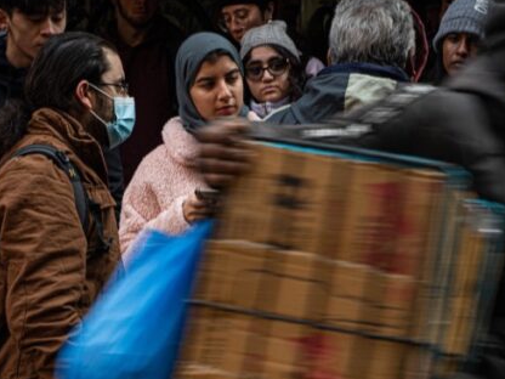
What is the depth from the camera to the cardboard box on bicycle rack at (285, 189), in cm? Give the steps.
Opposite edges: (220, 204), (341, 204)
True size parallel to the image plane ≈ 23.1 cm
Apparent size = 341 − 220 = 121 px
Focal length ≈ 1290 px
Distance from the camera = focal length × true size / apparent size = 1290 × 23.1 / 121 = 246.3 cm
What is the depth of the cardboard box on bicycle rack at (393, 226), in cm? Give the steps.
Opposite edges: (398, 167), (398, 274)
True size parallel to the image plane ≈ 20.1 cm
Apparent size = 274 − 167 = 107 px
Distance from the camera = focal length × true size / apparent size = 1290 × 20.1 / 107 = 242.3 cm
